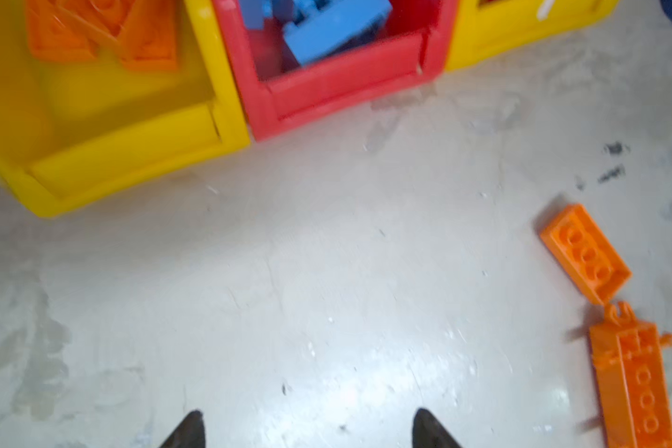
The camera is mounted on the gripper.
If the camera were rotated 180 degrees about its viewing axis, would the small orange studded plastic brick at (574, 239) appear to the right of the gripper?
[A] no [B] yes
[A] no
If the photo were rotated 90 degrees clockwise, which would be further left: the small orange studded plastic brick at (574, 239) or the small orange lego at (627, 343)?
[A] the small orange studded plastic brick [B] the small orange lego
[B] the small orange lego
